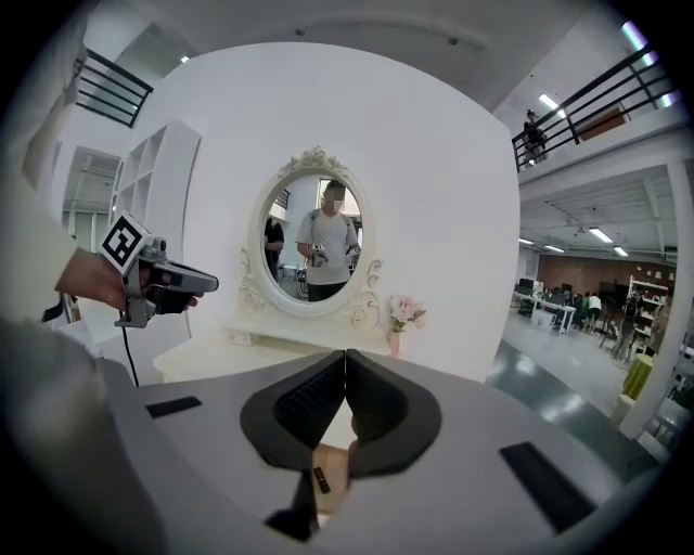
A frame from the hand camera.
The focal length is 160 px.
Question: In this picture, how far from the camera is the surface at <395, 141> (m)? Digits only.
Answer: 0.565

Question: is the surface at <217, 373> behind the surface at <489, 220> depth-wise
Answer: nope

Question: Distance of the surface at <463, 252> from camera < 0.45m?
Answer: nope

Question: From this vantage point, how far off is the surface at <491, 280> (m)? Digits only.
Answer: 0.626

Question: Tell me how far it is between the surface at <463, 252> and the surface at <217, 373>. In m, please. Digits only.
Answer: 1.051

